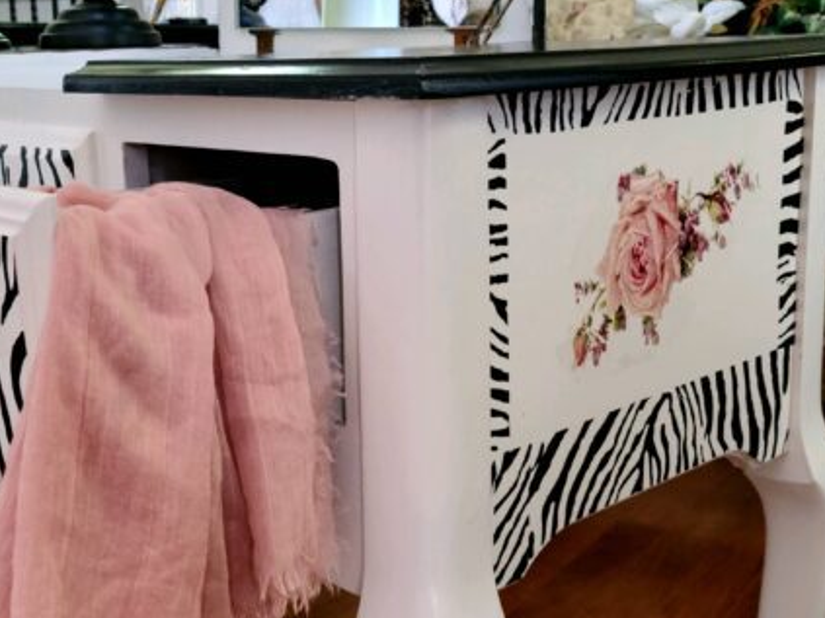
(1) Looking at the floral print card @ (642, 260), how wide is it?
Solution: Approx. 32.0 centimetres.
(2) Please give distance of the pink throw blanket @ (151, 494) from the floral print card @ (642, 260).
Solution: Approx. 42.0 centimetres.
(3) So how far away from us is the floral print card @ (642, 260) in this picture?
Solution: Approx. 120.3 centimetres.
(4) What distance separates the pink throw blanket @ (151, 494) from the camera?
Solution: Approx. 103.8 centimetres.
